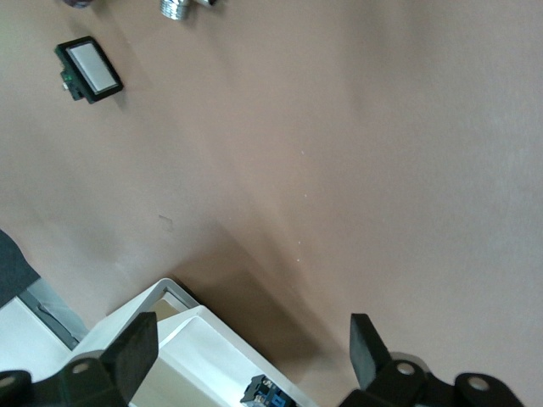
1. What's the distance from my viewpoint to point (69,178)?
~18 in
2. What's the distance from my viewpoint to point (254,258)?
~15 in
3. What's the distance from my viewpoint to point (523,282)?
~10 in
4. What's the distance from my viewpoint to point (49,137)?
~16 in
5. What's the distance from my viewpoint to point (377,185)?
~10 in
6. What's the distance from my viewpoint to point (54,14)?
~12 in
